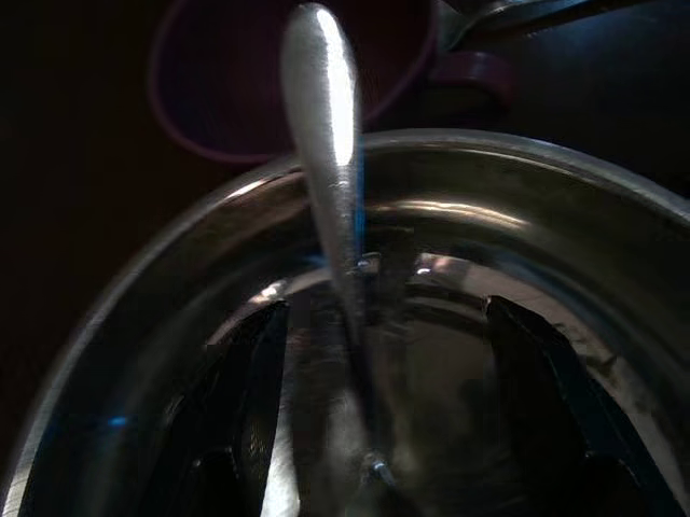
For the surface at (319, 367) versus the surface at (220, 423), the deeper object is the surface at (319, 367).
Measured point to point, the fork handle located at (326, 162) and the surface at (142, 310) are 6.9 cm apart.
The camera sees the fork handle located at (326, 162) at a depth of 10.5 cm.
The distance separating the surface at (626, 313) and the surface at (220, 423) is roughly 10.3 cm.
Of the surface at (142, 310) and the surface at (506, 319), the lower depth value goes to the surface at (506, 319).
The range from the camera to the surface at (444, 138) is 10.6 cm.
